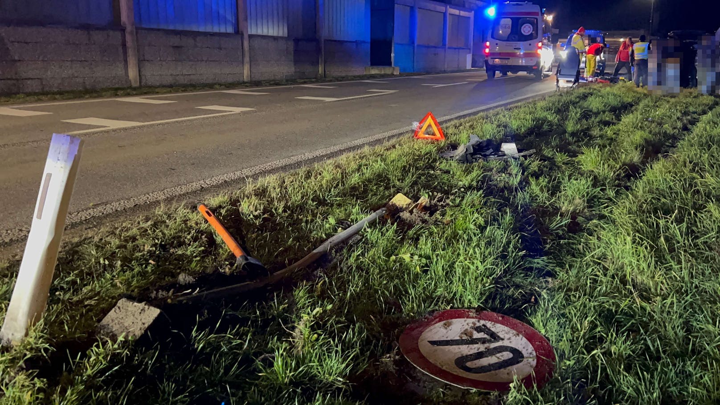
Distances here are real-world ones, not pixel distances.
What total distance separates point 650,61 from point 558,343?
13618 mm

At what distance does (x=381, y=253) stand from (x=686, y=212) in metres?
2.32

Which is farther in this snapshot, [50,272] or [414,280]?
[414,280]

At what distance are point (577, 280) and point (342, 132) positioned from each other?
5.23 metres

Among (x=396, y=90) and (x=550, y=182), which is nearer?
(x=550, y=182)

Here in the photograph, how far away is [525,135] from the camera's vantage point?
7055 mm

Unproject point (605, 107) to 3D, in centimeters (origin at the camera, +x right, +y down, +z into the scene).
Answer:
(453, -175, 977)

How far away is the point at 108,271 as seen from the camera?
279 cm

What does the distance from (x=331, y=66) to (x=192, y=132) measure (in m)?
15.8

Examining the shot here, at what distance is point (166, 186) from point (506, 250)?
2.94m

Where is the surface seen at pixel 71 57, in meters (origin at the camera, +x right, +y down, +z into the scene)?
(-6.93, -3.48, 12.70)

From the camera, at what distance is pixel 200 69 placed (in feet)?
53.2

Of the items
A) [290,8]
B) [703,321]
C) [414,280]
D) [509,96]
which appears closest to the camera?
[703,321]

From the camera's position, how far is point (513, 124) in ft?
24.7

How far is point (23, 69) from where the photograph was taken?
1177 centimetres

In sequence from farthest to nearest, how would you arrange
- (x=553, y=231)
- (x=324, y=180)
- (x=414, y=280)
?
(x=324, y=180), (x=553, y=231), (x=414, y=280)

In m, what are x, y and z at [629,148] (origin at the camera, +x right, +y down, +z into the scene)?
(2.98, -0.60, 5.85)

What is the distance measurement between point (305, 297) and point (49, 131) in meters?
5.96

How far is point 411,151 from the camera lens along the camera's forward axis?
5691mm

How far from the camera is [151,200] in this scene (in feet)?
13.9

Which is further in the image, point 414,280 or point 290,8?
point 290,8

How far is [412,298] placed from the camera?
2.77m

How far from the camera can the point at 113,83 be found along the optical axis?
13703mm
